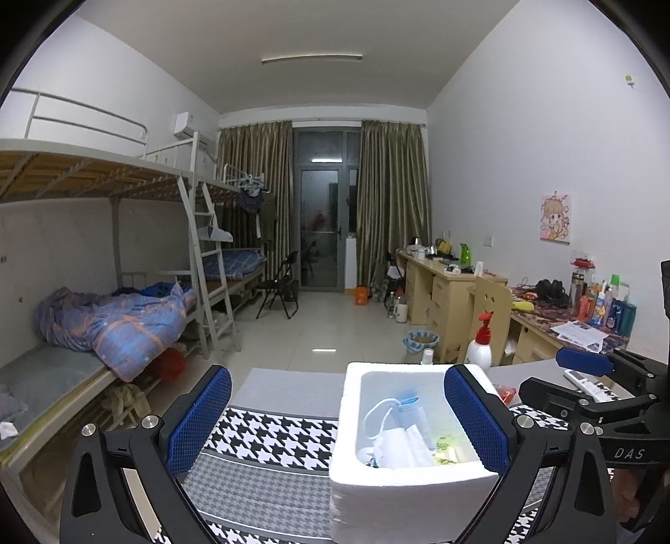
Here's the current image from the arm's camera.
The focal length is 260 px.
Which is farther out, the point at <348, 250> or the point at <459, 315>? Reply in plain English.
Farther: the point at <348, 250>
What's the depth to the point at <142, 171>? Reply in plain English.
114 cm or so.
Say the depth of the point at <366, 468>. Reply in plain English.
I'd estimate 16 cm.
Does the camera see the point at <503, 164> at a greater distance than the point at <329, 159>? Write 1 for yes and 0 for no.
0
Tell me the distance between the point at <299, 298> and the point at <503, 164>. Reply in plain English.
Straight line: 309 cm.
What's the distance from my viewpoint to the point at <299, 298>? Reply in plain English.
About 374 cm.
